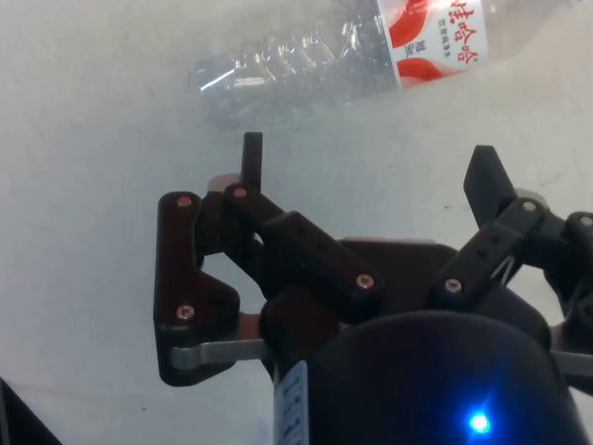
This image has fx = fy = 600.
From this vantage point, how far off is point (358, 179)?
439 mm
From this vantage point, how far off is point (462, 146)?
419 mm
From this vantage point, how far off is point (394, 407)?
101 mm
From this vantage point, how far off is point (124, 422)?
643 mm
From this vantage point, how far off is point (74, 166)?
435 mm
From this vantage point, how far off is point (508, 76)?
387 mm
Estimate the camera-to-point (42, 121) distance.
412 mm
